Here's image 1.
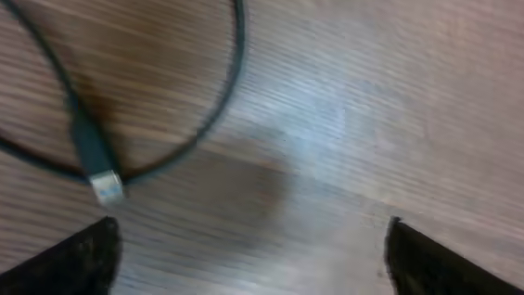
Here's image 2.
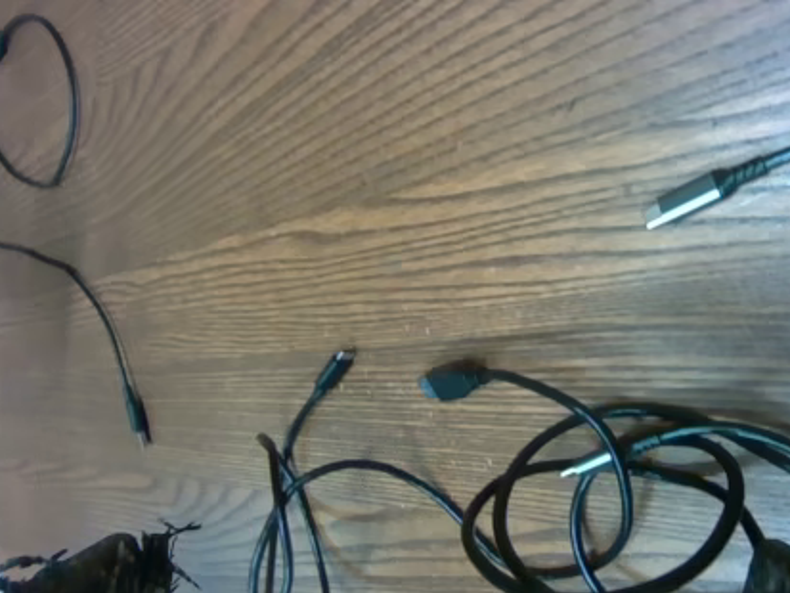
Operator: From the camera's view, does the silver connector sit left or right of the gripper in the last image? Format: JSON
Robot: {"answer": "right"}
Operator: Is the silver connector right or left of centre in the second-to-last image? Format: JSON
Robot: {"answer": "left"}
